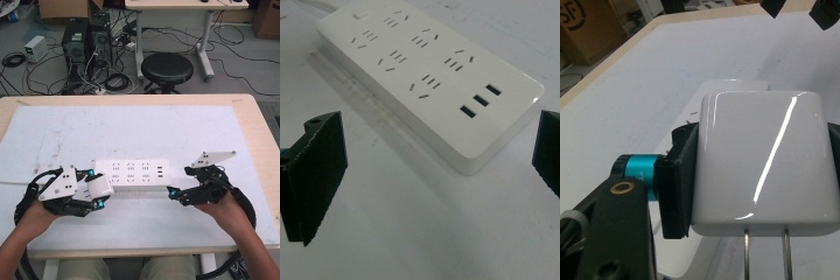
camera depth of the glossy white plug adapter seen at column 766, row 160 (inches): 3
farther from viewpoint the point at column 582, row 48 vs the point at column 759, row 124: point at column 582, row 48
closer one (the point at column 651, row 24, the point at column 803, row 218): point at column 803, row 218
